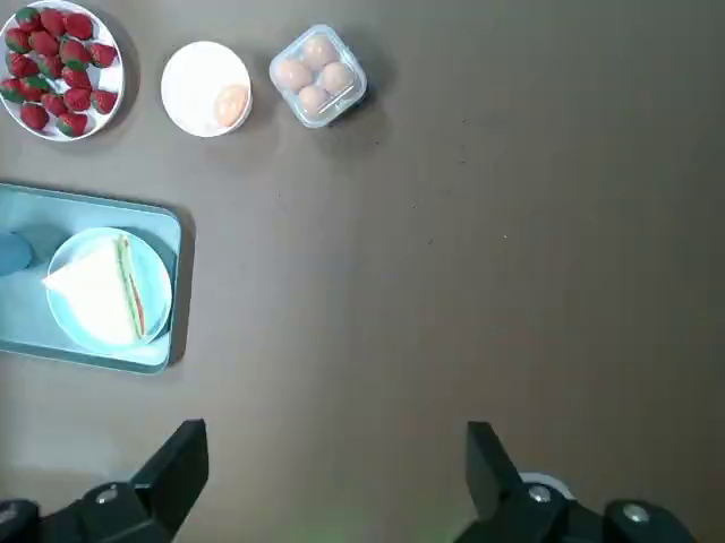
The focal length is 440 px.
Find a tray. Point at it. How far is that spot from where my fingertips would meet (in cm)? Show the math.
Where the fingertips would meet: pixel (339, 426), depth ~ 15.6 cm
Tray: pixel (43, 215), depth ~ 63.8 cm
Ahead = object depth - fingertip depth = 63.8 - 15.6 = 48.2 cm
Right of the fingertips ~ -46.2 cm
Down from the fingertips ~ -14.0 cm
Straight-line distance = sqrt(ahead**2 + right**2 + down**2) = sqrt(48.2**2 + (-46.2)**2 + (-14.0)**2) = 68.2 cm
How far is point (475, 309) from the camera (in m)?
0.628
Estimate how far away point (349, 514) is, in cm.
68.1
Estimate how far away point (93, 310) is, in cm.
61.1
